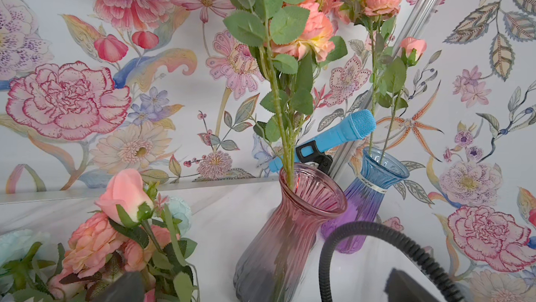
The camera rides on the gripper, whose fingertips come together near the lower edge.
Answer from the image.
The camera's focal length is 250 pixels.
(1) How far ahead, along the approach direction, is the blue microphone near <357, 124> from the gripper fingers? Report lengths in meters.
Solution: approx. 0.352 m
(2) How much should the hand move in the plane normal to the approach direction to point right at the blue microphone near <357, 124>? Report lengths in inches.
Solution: right 6.4 in; down 3.4 in
